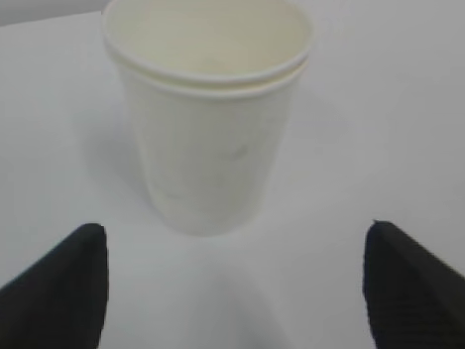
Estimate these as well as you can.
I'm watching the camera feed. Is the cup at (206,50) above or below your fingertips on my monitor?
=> above
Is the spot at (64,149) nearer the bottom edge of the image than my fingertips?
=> no
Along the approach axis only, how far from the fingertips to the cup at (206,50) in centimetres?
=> ~10 cm
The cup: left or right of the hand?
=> left
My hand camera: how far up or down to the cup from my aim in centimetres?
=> up: 3 cm
